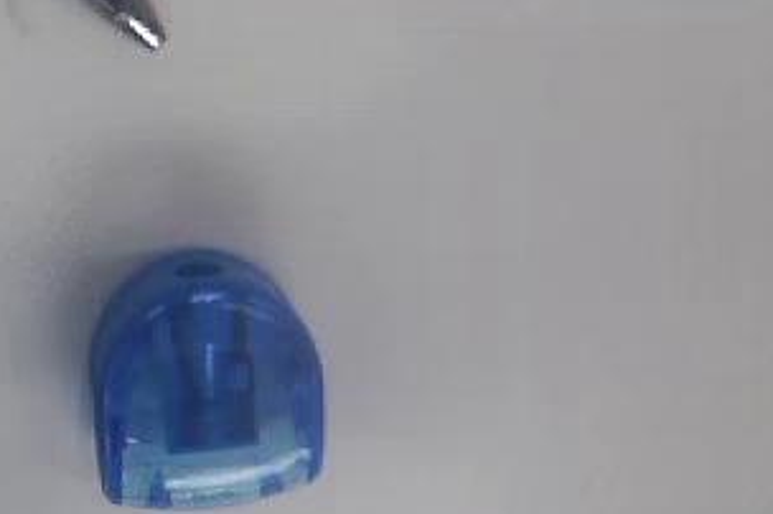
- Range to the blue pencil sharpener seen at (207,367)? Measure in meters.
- approximately 0.188 meters
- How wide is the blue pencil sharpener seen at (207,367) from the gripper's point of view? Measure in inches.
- approximately 1.4 inches
